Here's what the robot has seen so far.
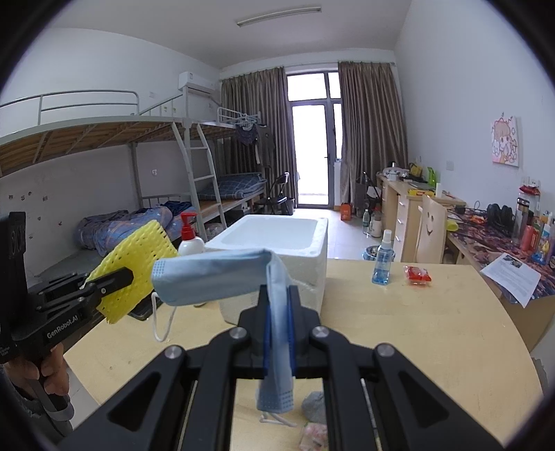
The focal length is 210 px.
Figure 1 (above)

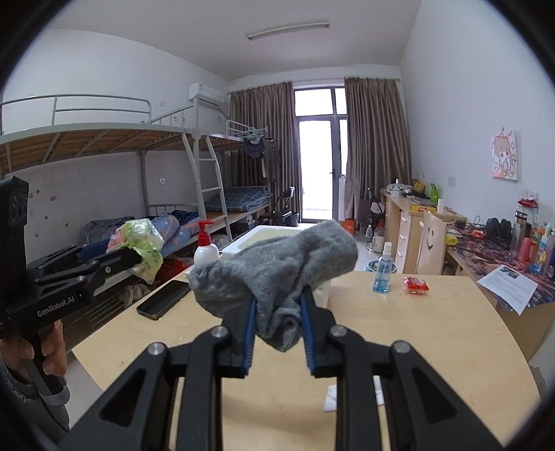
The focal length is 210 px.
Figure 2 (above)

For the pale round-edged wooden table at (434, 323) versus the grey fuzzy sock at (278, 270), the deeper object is the pale round-edged wooden table.
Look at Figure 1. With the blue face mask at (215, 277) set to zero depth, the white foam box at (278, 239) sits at 32.9 centimetres.
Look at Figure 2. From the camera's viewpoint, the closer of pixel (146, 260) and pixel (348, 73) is pixel (146, 260).
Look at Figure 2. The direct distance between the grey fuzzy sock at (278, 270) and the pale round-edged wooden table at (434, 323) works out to 43.7 centimetres.
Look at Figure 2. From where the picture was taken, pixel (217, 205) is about 320.0 centimetres away.
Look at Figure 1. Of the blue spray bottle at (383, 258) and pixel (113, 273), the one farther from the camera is the blue spray bottle at (383, 258).
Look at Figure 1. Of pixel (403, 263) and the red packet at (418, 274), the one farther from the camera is pixel (403, 263).
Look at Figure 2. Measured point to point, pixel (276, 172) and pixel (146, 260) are 376.9 centimetres apart.
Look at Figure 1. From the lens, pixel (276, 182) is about 285.3 centimetres away.
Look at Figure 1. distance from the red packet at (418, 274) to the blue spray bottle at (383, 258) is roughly 10.8 centimetres
